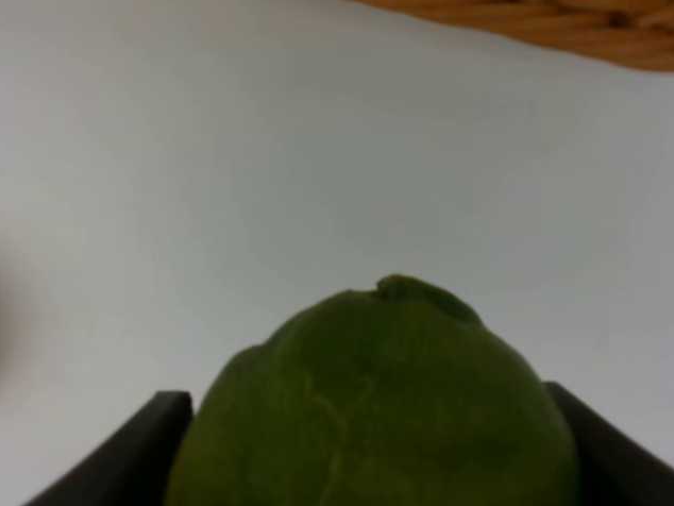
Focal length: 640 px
* **viewer distance to the point at (303, 28) (centimeters):** 23.2
* **the point at (505, 289) depth (from camera) (centimeters):** 25.0
* **lens-to-point at (423, 253) distance (centimeters):** 24.6
